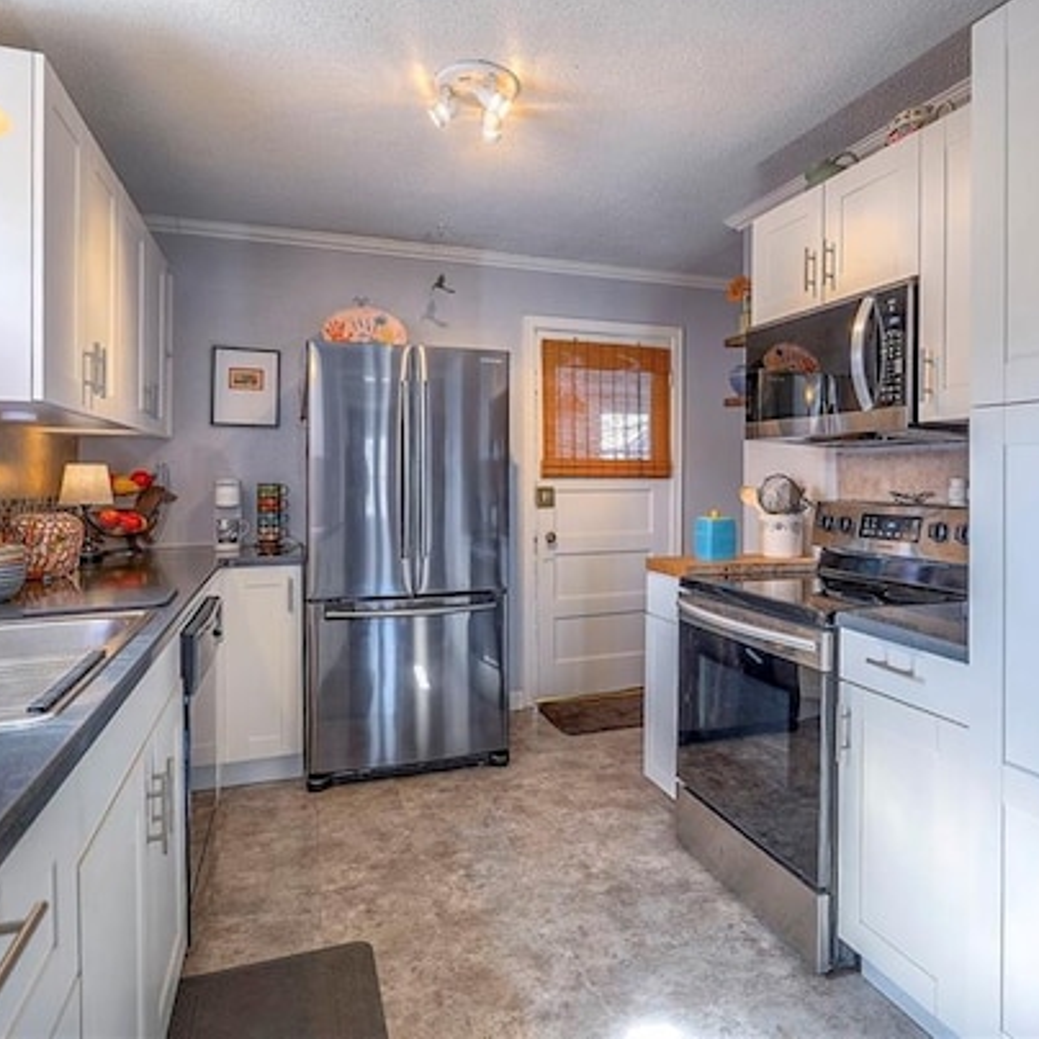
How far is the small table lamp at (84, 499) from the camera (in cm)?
293.8
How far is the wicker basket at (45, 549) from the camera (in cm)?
230.7
